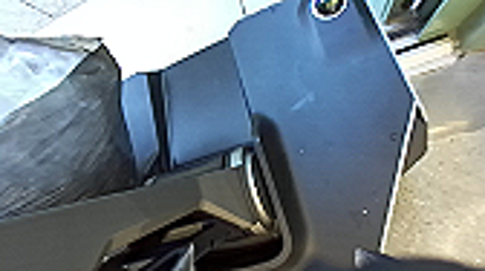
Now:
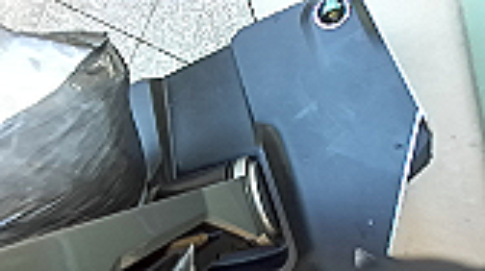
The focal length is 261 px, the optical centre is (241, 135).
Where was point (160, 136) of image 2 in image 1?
[157, 128]
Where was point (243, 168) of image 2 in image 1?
[240, 159]
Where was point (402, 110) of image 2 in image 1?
[398, 102]
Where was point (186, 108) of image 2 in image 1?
[183, 99]
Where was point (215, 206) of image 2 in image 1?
[209, 193]
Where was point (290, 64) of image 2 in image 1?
[287, 56]
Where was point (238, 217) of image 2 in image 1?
[233, 206]
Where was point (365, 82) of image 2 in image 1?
[361, 73]
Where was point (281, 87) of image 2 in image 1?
[278, 79]
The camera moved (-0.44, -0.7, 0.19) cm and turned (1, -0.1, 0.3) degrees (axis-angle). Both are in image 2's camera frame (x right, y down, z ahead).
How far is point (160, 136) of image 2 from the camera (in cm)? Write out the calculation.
Match in image 1: (157, 128)
Lens distortion: small
Without the rotation = (157, 128) rotated by (-1, 0.1, -0.3) degrees = (158, 133)
Parallax in y = 133 - 136 = -3 px, too small to triangulate
Estimated depth ≈ 51.8 cm
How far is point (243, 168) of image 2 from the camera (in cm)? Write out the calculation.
Match in image 1: (240, 159)
Lens distortion: small
Without the rotation = (240, 159) rotated by (-1, 0.1, -0.3) degrees = (241, 164)
Parallax in y = 164 - 168 = -4 px, too small to triangulate
Estimated depth ≈ 34.3 cm
